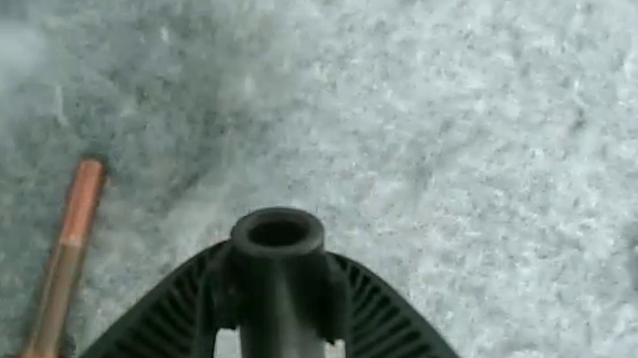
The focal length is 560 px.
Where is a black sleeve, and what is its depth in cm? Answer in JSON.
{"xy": [277, 321], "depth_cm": 11.3}
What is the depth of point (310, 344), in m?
0.119
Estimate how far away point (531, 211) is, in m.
0.204
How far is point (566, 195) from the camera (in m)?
0.206
